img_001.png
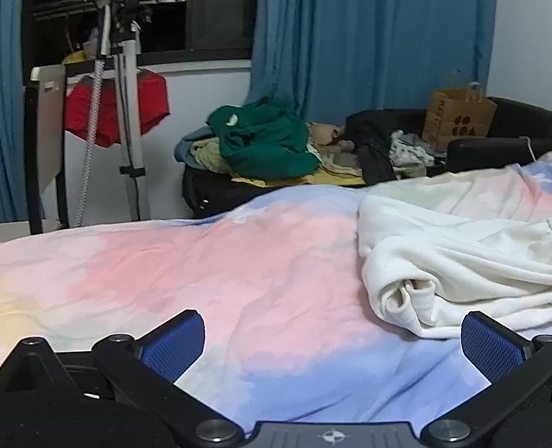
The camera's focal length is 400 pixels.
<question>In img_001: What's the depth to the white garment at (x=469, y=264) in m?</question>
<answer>0.47 metres.</answer>
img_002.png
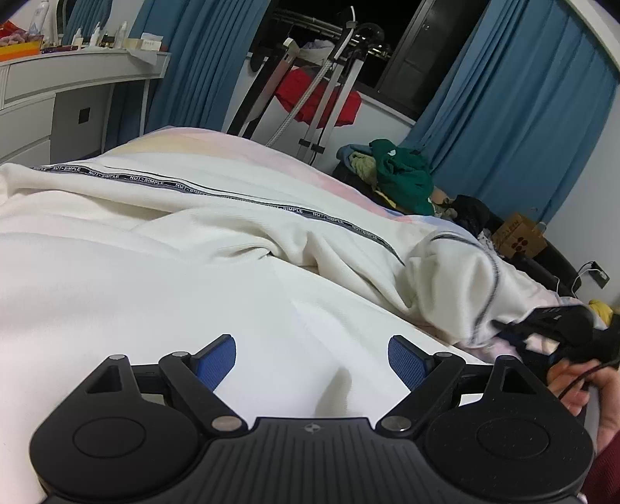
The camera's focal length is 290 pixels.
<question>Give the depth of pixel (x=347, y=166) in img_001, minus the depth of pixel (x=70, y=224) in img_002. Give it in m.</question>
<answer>1.37 metres.</answer>
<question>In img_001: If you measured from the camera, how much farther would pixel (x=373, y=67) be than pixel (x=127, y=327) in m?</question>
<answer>1.42 metres.</answer>
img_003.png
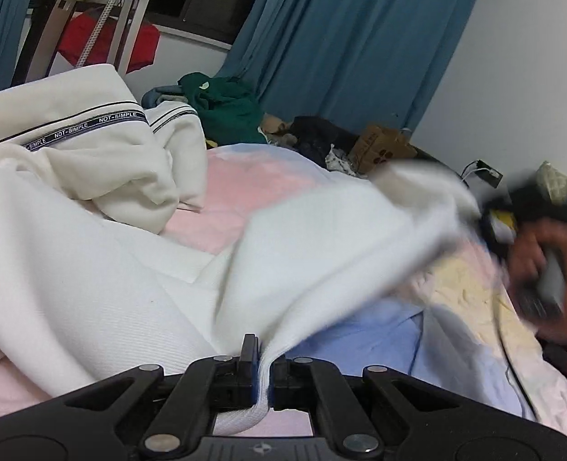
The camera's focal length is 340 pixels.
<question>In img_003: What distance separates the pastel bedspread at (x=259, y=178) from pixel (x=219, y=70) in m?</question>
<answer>1.46 metres.</answer>
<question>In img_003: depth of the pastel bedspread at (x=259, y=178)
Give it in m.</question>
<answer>0.51 metres.</answer>
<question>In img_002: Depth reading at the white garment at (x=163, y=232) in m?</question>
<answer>0.22 metres.</answer>
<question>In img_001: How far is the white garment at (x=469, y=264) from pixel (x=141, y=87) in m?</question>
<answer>1.38 metres.</answer>
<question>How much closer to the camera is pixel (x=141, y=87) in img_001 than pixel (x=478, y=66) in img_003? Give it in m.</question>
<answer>0.32 metres.</answer>
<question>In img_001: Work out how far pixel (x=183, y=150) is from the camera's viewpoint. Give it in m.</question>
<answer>1.72 metres.</answer>
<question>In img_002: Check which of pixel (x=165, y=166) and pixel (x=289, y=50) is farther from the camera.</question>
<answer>Pixel (x=289, y=50).</answer>
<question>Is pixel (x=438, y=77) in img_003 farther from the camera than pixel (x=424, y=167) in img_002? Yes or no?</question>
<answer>Yes.</answer>
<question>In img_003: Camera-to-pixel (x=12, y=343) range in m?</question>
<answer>0.13 metres.</answer>
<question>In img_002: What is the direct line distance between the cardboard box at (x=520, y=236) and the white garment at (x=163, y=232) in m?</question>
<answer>2.05 metres.</answer>
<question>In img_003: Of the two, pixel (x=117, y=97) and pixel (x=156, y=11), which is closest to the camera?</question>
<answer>Pixel (x=117, y=97).</answer>
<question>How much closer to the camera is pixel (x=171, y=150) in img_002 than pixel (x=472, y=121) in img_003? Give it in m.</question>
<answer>1.45 metres.</answer>
